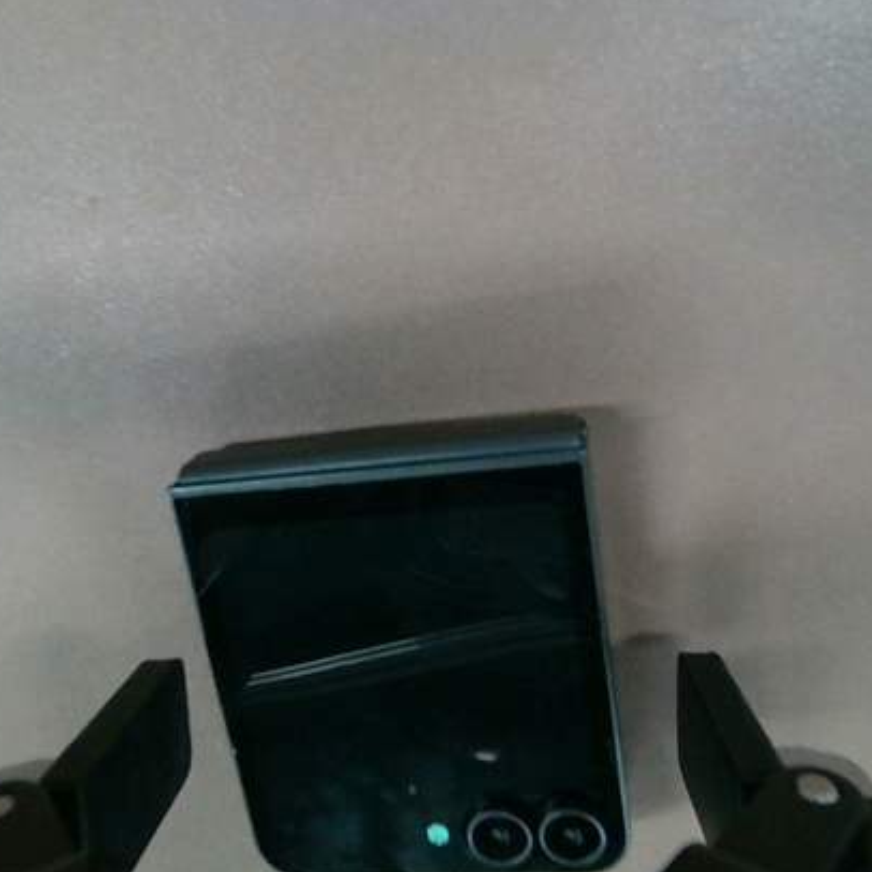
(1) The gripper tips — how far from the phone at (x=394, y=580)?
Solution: 40 mm.
